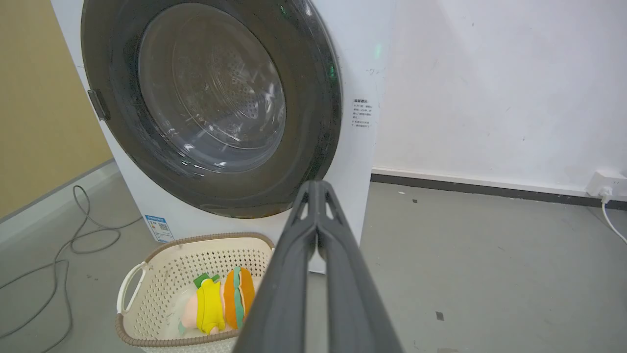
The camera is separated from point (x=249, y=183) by 48.4 centimeters.
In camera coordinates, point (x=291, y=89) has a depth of 37.1 centimeters.
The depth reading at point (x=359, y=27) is 32.9 centimeters.
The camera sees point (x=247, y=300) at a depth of 51.8 centimeters.
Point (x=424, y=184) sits 100.4 centimeters from the camera.
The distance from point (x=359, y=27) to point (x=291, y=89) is 13.0 centimeters.
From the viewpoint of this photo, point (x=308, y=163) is 41.2 centimeters away.
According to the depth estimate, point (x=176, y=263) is 59.0 centimeters from the camera.
